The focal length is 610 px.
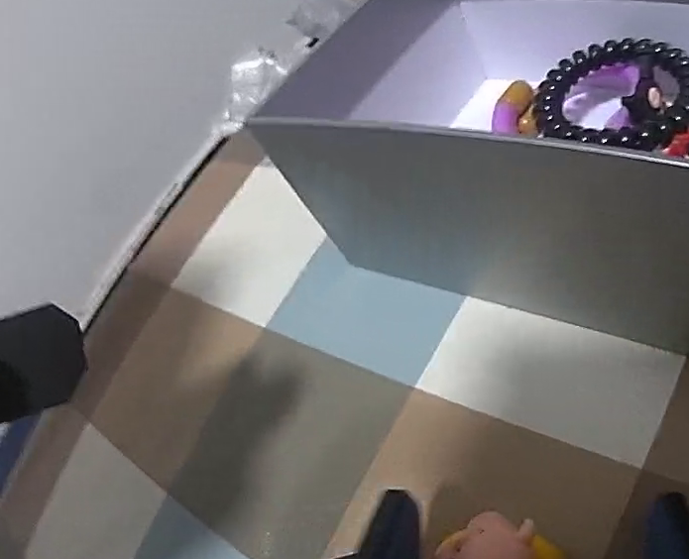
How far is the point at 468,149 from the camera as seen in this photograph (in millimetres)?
114

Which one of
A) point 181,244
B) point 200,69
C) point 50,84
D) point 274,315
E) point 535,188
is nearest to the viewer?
point 535,188

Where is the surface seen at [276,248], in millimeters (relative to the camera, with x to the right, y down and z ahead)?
(-26, -12, 226)

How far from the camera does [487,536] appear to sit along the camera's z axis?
108 millimetres

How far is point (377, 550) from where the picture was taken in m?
0.094

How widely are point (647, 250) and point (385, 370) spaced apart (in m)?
0.084

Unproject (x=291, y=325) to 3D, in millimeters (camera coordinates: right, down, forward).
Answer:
(-17, 14, 198)

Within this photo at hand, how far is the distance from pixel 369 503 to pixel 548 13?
162 millimetres

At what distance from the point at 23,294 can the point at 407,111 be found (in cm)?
90.6

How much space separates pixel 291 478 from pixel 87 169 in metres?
0.925

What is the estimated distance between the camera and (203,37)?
3.358 ft

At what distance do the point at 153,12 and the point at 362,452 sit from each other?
3.265 feet

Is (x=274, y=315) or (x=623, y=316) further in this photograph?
(x=274, y=315)

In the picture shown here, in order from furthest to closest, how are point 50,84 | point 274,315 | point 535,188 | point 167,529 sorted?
point 50,84 → point 274,315 → point 167,529 → point 535,188

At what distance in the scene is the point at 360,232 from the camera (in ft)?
0.576

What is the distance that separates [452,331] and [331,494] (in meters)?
0.055

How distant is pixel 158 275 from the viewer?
0.845ft

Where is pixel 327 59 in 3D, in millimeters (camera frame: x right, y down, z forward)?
(-8, -64, 173)

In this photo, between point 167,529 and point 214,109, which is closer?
point 167,529

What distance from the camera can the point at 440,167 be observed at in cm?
12.5

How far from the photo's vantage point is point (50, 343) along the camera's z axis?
112mm

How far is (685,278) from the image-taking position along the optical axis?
0.342 ft

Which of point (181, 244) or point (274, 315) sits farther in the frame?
point (181, 244)
